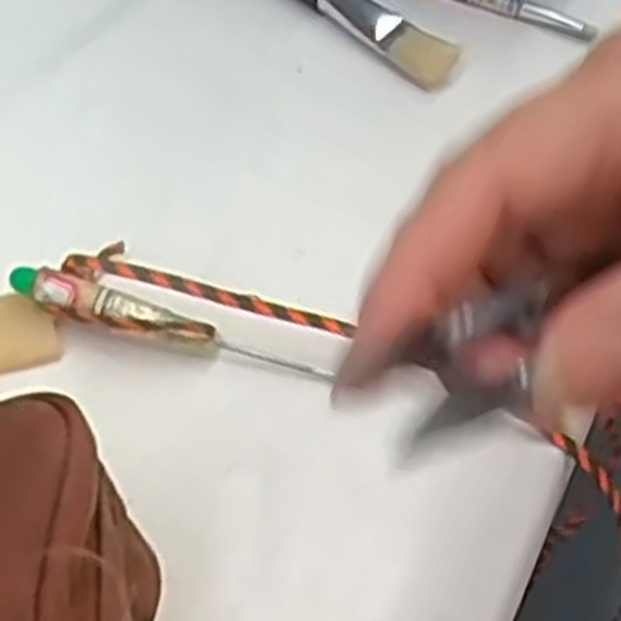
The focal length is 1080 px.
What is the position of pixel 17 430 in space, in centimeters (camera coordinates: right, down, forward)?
(-5.6, 2.3, 21.0)

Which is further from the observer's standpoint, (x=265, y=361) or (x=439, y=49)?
(x=439, y=49)

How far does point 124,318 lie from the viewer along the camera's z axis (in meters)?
0.348

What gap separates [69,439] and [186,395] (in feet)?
0.430

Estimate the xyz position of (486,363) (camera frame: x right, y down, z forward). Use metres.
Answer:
(0.032, 0.010, 0.196)

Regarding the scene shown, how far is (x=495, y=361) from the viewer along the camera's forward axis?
0.650 ft

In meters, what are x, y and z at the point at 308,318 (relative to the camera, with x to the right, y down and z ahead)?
(-0.001, 0.003, 0.346)

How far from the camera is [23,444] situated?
20.5 cm

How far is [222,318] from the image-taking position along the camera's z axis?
349 mm

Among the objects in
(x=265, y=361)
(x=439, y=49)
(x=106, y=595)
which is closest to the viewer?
(x=106, y=595)

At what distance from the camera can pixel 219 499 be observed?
1.021 ft

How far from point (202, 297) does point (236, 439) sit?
4.9 centimetres

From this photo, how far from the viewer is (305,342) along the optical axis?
1.136 feet

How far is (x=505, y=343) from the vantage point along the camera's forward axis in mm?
203

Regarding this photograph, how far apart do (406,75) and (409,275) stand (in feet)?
0.971

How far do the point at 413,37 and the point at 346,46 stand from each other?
33 millimetres

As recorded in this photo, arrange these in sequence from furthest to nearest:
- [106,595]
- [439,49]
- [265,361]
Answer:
[439,49] > [265,361] > [106,595]

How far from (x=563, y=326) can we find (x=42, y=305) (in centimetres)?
21.6

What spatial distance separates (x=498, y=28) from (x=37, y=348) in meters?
0.273

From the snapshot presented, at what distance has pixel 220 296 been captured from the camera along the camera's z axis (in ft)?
1.139

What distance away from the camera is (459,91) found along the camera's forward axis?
1.535 ft
